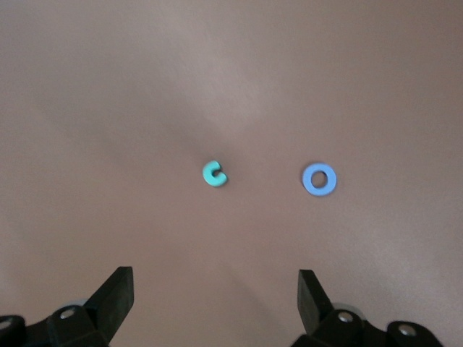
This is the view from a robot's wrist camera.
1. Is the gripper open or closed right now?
The gripper is open, with a wide gap between its two fingers.
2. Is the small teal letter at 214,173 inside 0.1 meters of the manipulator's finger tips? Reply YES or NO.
NO.
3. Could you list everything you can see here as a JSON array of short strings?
["small teal C-shaped piece", "blue ring-shaped piece", "two black gripper fingers with screws", "plain brownish surface"]
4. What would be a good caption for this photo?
Two small colourful pieces rest on a plain brownish surface in front of a black gripper.
